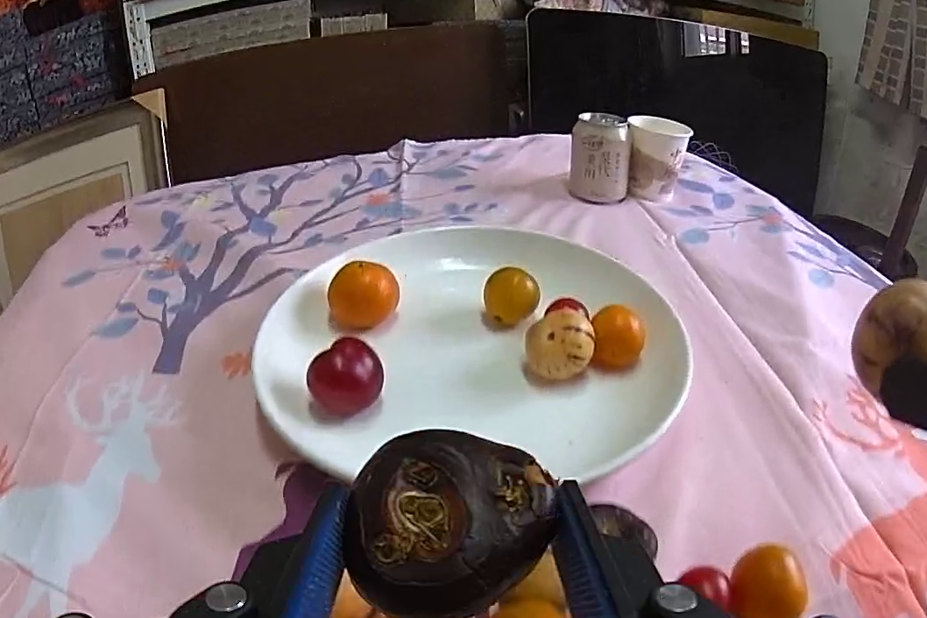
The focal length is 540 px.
**Question:** From the camera's angle, does the dark brown fruit at (444, 540) head right if it's pushed away from the paper cup?
**Answer:** no

**Question:** Pushed sideways the short way to the frame's border, which border does the paper cup hit, left or right?
**Answer:** right

**Question:** First claim: the red plum is not nearer the camera than the paper cup. Second claim: the paper cup is not nearer the camera than the red plum. Which is accurate, the first claim or the second claim?
**Answer:** the second claim

